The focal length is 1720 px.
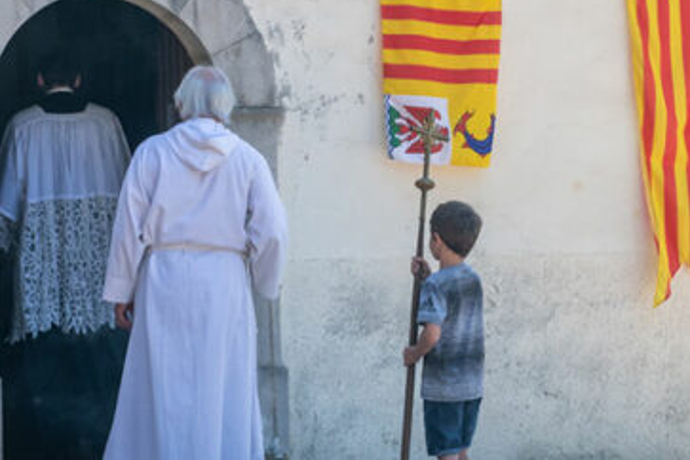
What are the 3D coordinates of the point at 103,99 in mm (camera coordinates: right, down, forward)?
(-1302, -702, 9231)

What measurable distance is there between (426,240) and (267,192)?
2.38 meters

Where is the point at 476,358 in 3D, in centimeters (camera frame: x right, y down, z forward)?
(49, 47, 642)

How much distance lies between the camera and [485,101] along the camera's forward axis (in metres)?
8.72

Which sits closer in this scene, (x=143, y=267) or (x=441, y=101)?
(x=143, y=267)

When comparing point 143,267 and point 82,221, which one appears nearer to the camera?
point 143,267

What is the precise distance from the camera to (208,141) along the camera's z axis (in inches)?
264

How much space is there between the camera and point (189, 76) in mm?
6893

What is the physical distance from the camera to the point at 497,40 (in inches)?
344

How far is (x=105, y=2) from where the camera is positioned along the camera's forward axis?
9.15m

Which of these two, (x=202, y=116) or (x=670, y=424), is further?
(x=670, y=424)

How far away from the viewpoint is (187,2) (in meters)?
8.24

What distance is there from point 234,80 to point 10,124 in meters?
1.20

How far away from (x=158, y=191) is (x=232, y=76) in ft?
5.56

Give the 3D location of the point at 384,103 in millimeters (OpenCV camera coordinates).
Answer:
(199, -632, 8582)

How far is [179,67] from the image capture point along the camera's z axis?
8.69 metres

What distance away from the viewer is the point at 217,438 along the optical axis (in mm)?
6707

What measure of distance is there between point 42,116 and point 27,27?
82 cm

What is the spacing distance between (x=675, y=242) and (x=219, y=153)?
3.21 meters

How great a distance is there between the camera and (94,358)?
8923 millimetres

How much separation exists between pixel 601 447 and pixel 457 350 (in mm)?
2776
